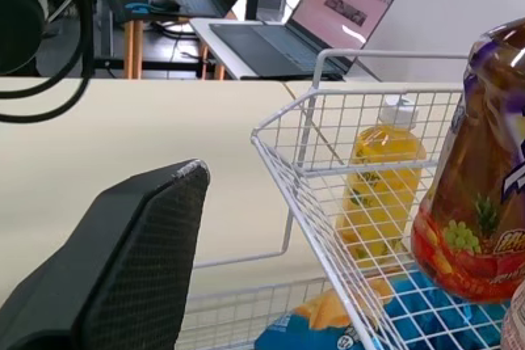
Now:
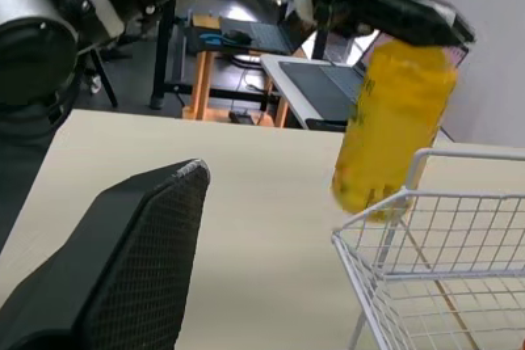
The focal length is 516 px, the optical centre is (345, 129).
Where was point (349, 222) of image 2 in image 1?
[266, 123]
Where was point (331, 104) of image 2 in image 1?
[265, 60]
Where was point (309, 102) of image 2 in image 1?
[242, 61]
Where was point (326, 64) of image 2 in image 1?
[257, 24]
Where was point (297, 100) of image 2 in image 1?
[230, 59]
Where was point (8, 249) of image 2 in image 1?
out of view
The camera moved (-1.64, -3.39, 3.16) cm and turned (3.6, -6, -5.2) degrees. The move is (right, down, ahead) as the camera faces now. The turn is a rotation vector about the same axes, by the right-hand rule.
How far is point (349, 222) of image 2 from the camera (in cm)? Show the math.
Same point in image 1: (266, 123)
Lens distortion: small
With the camera's turn undone = (266, 123) rotated by (-3.6, 6, 5.2) degrees = (320, 151)
Parallax in y = 151 - 222 = -71 px
Pixels from centre = 151 - 129 = 22 px
Depth = (focal length · move down - pixels from centre · move ahead) / parallax = (516 · (-3.39) - 22 · 3.16) / (-71) = (-1749.24 - 69.52) / (-71) = -1818.76 / (-71) = 25.6 cm
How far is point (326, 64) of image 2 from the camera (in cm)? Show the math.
Same point in image 1: (257, 24)
Lens distortion: small
With the camera's turn undone = (257, 24) rotated by (-3.6, 6, 5.2) degrees = (321, 53)
Parallax in y = 53 - 64 = -11 px
Pixels from centre = 53 - 129 = -76 px
Depth = (focal length · move down - pixels from centre · move ahead) / parallax = (516 · (-3.39) - (-76) · 3.16) / (-11) = (-1749.24 - (-240.16)) / (-11) = -1509.08 / (-11) = 137.2 cm
